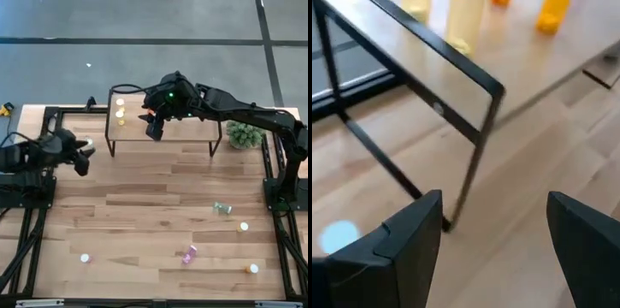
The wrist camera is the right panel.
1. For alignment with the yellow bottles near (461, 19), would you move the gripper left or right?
Left.
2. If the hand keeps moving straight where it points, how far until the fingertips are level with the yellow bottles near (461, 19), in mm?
113mm.
